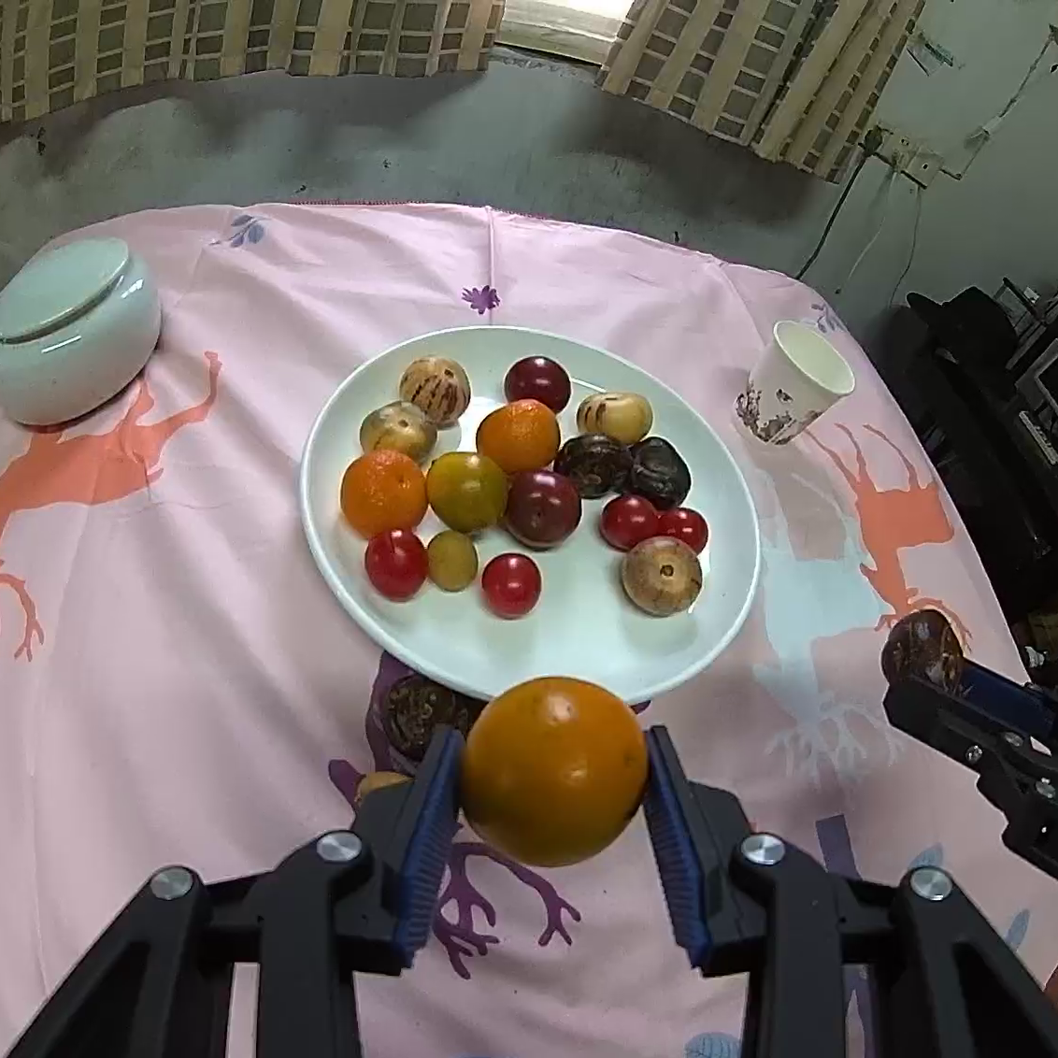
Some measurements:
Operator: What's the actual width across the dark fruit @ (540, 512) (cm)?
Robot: 3.8
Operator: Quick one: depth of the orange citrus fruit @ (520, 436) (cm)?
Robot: 29.9
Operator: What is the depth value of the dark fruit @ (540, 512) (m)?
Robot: 0.287
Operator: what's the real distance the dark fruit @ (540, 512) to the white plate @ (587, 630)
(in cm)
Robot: 6.5
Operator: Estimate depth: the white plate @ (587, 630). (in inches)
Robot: 11.7
